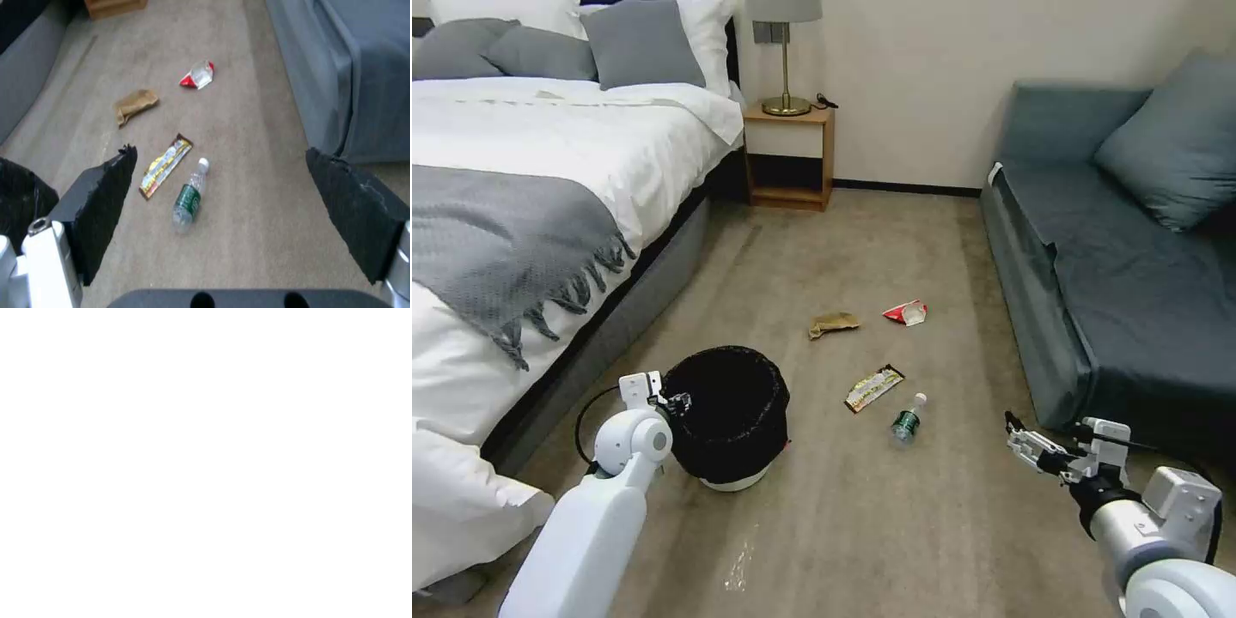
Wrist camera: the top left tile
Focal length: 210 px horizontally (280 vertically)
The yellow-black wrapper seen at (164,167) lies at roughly 68.9cm from the camera.
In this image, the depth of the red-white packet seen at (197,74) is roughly 88.4cm.
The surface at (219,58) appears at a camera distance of 97.1cm.
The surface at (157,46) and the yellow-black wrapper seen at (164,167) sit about 65.9cm from each other.
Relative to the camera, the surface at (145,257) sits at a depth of 55.3cm.
